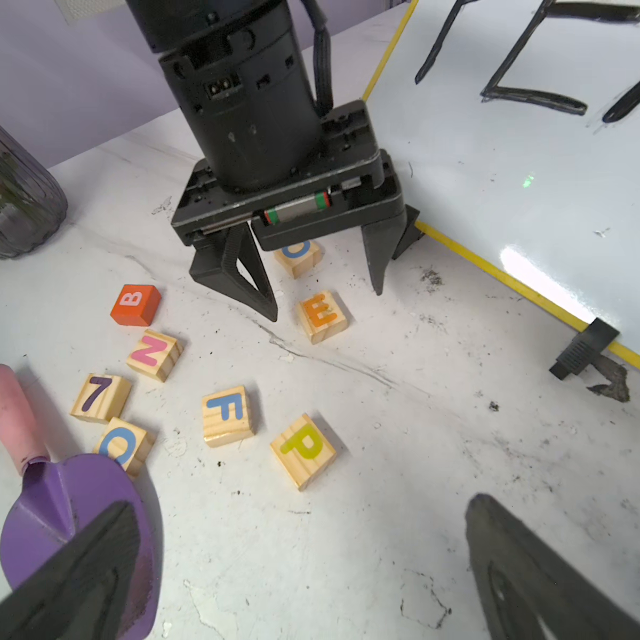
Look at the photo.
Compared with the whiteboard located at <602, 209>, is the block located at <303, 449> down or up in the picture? Down.
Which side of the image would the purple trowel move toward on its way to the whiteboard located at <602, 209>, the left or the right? Right.
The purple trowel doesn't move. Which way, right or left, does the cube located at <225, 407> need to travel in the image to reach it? Left.
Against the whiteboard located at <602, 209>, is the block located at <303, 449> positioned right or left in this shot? Left.
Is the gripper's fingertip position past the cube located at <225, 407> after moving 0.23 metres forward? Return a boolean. True
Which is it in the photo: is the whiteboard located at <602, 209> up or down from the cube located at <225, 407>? Up.
